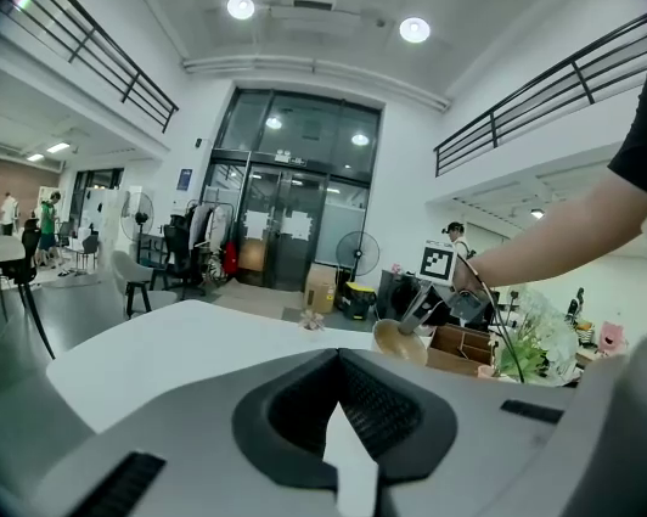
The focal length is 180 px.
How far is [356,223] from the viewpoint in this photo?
390.8 cm

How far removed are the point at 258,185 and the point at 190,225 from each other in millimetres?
1613

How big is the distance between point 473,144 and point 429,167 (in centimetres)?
121.6

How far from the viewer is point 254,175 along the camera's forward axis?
12.263ft

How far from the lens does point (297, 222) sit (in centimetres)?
384.8

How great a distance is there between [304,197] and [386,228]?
1.831m

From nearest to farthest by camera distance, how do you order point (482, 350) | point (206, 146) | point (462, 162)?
point (482, 350) < point (462, 162) < point (206, 146)

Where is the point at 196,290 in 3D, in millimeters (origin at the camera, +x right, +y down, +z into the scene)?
(-2183, 540, 2841)

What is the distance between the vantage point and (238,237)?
3.821m

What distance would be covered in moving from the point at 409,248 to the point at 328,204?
1.972 metres

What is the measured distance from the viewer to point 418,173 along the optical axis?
3611mm

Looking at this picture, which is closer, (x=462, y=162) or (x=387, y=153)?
(x=462, y=162)

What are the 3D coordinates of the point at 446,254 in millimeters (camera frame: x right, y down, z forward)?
(210, -6, 278)

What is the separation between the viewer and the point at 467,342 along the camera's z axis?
1.570ft

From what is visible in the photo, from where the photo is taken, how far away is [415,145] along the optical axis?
3.555 meters

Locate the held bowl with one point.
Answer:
(395,341)

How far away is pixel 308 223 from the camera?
385.9cm
